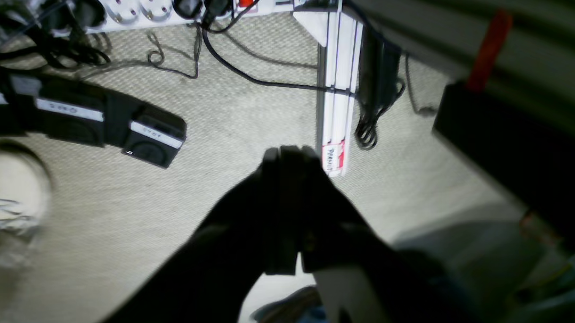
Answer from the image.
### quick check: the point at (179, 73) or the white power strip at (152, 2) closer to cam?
white power strip at (152, 2)

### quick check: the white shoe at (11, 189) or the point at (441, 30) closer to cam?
point at (441, 30)

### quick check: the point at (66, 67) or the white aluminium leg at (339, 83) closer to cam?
point at (66, 67)

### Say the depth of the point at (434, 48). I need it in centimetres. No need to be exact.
24

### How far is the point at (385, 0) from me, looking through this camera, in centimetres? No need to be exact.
30

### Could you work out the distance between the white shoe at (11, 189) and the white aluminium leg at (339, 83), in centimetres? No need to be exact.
67

